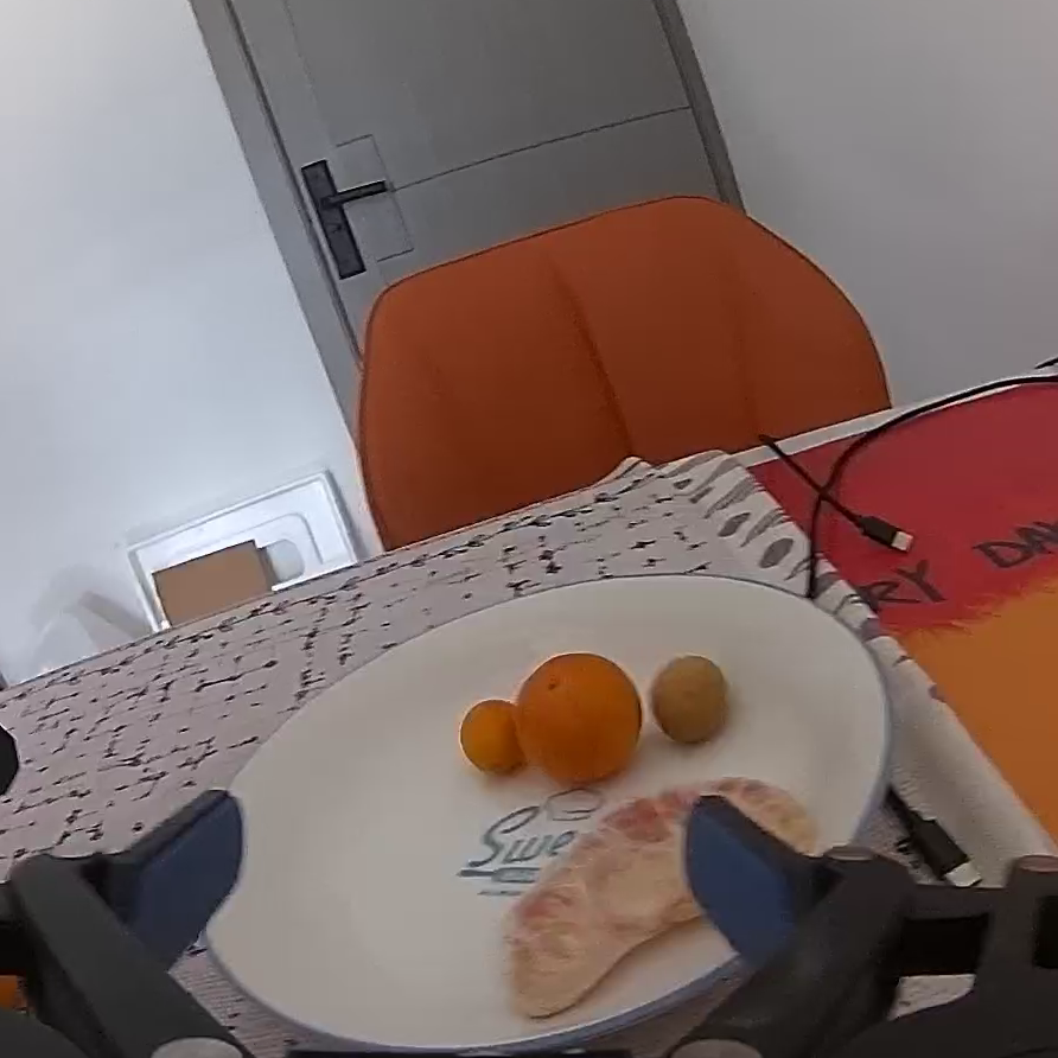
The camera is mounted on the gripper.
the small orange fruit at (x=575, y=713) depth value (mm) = 262
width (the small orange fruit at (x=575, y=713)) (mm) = 39
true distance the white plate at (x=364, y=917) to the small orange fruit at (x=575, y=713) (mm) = 89
